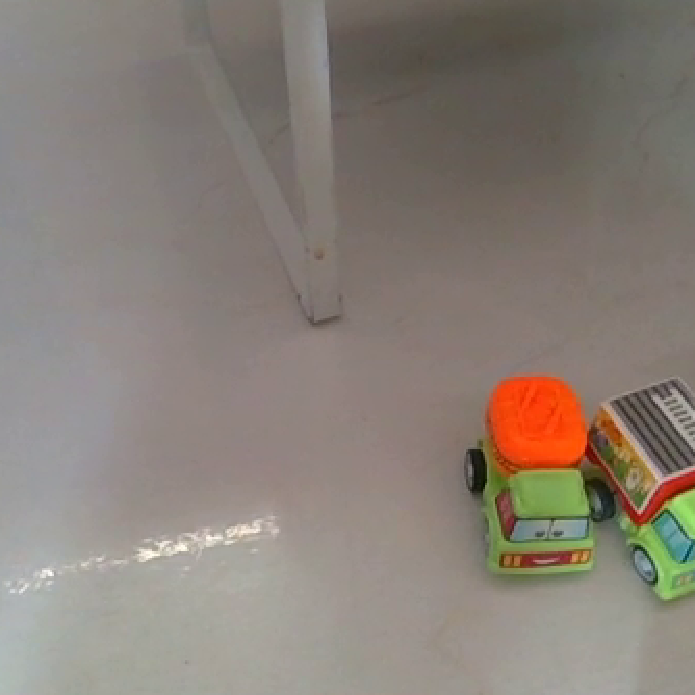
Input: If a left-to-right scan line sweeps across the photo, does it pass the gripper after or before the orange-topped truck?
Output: Before.
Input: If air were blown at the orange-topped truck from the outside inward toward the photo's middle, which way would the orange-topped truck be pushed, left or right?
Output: Left.
